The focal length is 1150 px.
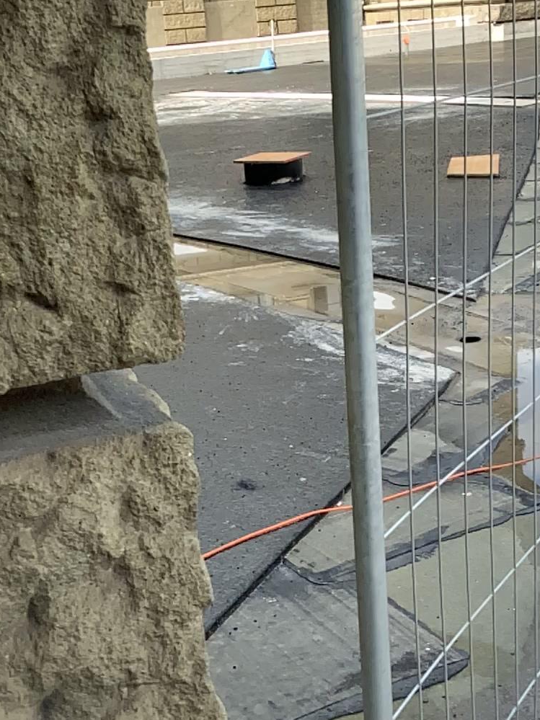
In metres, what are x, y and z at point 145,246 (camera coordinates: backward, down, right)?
(-1.00, -0.10, -0.11)

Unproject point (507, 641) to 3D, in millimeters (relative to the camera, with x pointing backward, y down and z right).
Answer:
(-3215, 787, 664)

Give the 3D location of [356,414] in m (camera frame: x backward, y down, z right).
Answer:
(-1.50, 0.07, 0.11)

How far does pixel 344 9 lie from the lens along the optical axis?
1.35 m

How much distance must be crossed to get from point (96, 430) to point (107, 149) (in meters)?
0.25

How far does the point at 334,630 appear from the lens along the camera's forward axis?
3.42 m

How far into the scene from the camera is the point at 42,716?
1.08 metres

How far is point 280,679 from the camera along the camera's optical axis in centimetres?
318

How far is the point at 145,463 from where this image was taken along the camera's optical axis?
3.39 ft

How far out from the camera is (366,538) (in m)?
1.58

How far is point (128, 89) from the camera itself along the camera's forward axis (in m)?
0.94

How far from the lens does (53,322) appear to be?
3.22ft

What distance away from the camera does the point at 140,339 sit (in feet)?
3.32
